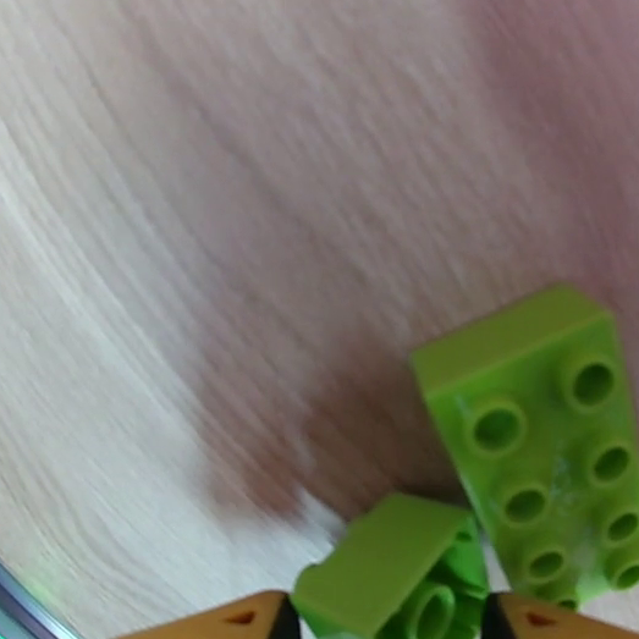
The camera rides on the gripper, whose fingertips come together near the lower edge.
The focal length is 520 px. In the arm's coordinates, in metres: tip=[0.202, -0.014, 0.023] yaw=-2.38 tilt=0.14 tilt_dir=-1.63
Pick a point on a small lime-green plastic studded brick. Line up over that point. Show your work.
Small lime-green plastic studded brick: pixel (395, 596)
Spot straight below the gripper: (399, 613)
Offset right in the picture ≈ -0.002 m
Offset up in the picture ≈ 0.013 m
Picture right, in the arm's axes = (cos(yaw), sin(yaw)) = (cos(-2.38), sin(-2.38)) = (-0.724, -0.690)
Picture up, in the arm's axes = (-sin(yaw), cos(yaw)) = (0.690, -0.724)
Move = offset right × picture right + offset up × picture up = -0.002 × (-0.724, -0.690) + 0.013 × (0.690, -0.724) = (0.010, -0.008) m
Goal = tip + move = (0.202, -0.014) + (0.010, -0.008) = (0.212, -0.022) m
Distance to move = √(0.010² + (-0.008)²) = 0.013 m
Lined up already (within 0.02 m)? 0.013 < 0.02, so yes
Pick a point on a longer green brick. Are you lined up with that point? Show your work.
Longer green brick: pixel (541, 438)
Spot straight below the gripper: (399, 613)
Offset right in the picture ≈ 0.022 m
Offset up in the picture ≈ 0.038 m
Picture right, in the arm's axes = (cos(yaw), sin(yaw)) = (cos(-2.38), sin(-2.38)) = (-0.724, -0.690)
Picture up, in the arm's axes = (-sin(yaw), cos(yaw)) = (0.690, -0.724)
Move = offset right × picture right + offset up × picture up = 0.022 × (-0.724, -0.690) + 0.038 × (0.690, -0.724) = (0.010, -0.043) m
Goal = tip + move = (0.202, -0.014) + (0.010, -0.043) = (0.212, -0.057) m
Distance to move = √(0.010² + (-0.043)²) = 0.044 m
Lined up (within 0.02 m)? 0.044 ≥ 0.02, so no
